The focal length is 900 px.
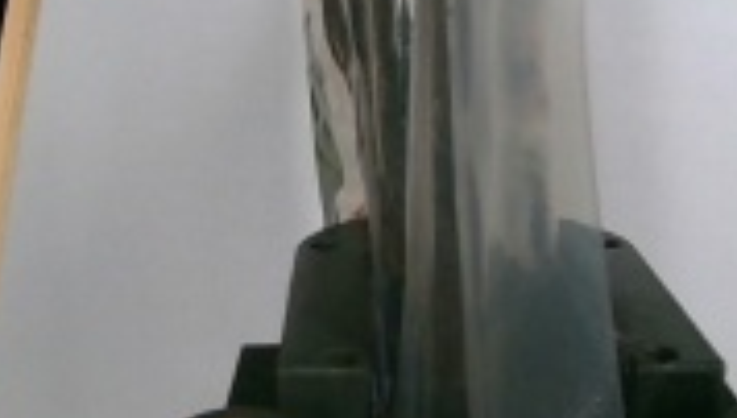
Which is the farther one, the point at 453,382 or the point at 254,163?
the point at 254,163

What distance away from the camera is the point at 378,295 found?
0.09 metres

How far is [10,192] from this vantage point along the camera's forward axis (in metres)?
0.27

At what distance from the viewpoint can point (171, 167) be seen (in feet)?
0.90

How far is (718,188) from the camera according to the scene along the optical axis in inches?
11.18

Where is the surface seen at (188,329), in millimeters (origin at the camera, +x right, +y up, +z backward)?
(-52, -35, -261)

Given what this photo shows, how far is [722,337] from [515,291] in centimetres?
22.3

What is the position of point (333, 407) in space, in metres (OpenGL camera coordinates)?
(-0.003, -0.018, -0.080)

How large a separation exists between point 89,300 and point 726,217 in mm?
197

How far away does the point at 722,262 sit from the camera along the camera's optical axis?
0.911 feet

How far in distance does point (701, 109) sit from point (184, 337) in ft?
0.59

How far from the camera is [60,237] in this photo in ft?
0.87

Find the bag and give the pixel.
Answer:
[465,109]

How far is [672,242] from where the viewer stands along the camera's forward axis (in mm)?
278

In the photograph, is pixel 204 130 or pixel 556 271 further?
pixel 204 130

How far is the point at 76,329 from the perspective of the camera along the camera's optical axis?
0.849 feet

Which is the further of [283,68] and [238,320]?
[283,68]
